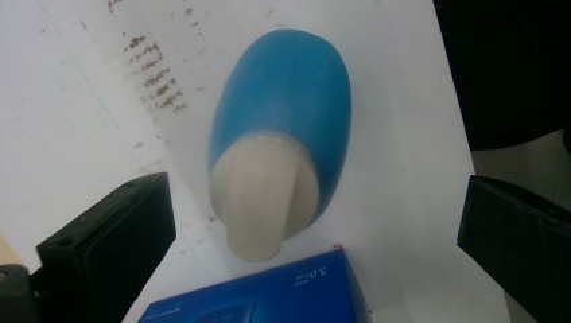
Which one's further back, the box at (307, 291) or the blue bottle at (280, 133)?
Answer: box
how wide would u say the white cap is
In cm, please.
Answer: 3.2
